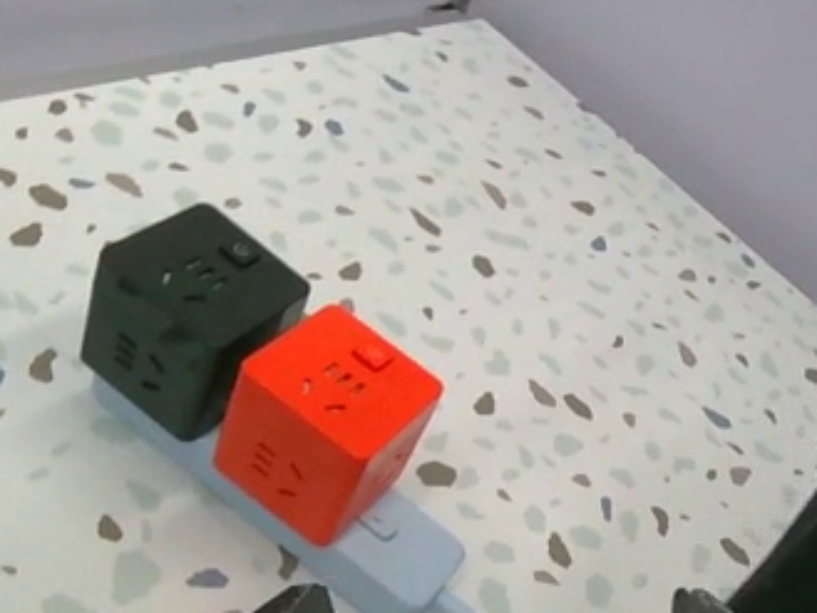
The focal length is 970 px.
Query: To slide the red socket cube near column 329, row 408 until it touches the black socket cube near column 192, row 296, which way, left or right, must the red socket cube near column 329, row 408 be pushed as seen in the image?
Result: left
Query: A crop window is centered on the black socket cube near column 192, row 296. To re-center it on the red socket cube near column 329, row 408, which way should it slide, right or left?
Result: right
